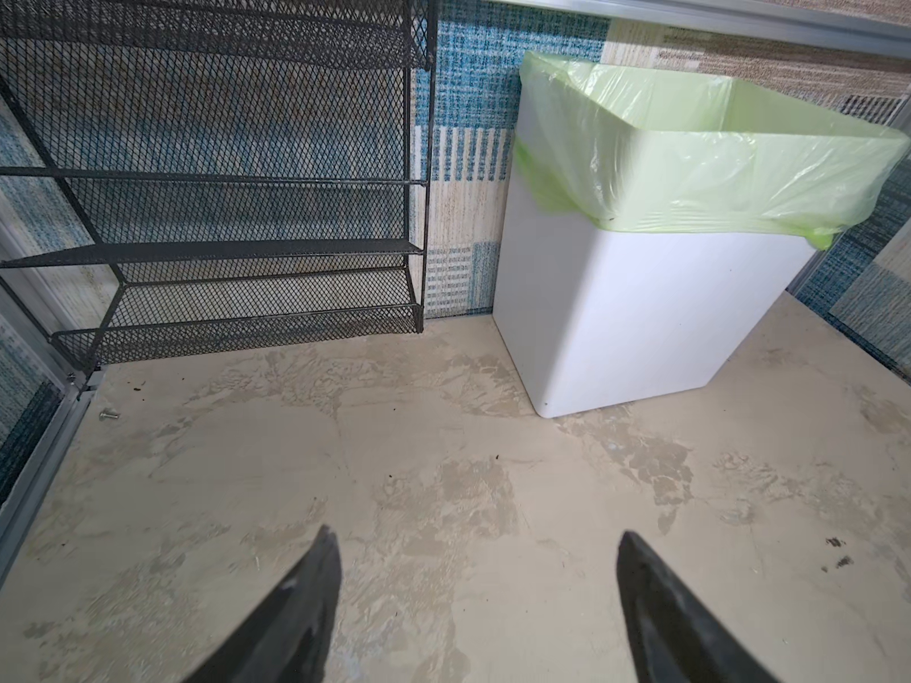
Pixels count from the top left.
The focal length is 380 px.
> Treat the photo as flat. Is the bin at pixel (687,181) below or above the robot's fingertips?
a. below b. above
b
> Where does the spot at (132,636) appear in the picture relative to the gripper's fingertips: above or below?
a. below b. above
a
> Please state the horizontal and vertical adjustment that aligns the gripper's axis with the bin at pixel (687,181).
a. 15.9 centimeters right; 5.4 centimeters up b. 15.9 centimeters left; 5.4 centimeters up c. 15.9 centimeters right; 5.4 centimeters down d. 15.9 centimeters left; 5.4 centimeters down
a
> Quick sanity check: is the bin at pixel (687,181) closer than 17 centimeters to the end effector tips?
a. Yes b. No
b
